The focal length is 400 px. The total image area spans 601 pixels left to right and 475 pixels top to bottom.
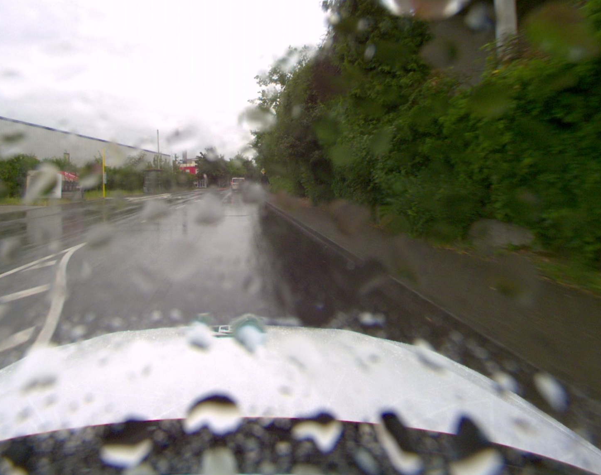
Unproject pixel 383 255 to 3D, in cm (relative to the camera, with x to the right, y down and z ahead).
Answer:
(132, 25, 739)

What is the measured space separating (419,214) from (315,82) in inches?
370

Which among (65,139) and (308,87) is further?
(65,139)

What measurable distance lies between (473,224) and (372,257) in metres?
2.26

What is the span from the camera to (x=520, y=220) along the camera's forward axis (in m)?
7.12

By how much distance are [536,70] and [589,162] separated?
49.0 inches

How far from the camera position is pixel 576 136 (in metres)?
5.62

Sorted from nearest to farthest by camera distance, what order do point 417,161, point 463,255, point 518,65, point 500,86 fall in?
1. point 518,65
2. point 500,86
3. point 463,255
4. point 417,161

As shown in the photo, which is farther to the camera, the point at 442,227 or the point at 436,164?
the point at 436,164

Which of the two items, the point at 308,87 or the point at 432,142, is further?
the point at 308,87

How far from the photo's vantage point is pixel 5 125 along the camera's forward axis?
82.1 feet

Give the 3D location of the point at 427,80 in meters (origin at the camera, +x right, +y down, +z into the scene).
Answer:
(3.06, -3.87, 10.22)

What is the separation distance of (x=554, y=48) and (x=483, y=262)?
305cm

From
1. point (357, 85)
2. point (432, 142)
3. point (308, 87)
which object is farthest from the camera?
point (308, 87)

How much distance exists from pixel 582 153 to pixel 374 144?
15.0ft

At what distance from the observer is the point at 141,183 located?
40511 millimetres

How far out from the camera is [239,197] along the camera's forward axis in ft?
162

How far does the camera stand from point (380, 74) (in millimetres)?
10823

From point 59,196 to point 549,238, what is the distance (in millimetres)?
25293

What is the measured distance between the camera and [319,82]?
17.2 m

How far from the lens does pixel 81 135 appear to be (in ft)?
116

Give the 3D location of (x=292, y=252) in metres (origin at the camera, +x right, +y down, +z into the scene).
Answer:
(-0.23, 0.27, 8.22)

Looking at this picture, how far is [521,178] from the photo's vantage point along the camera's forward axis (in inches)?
269
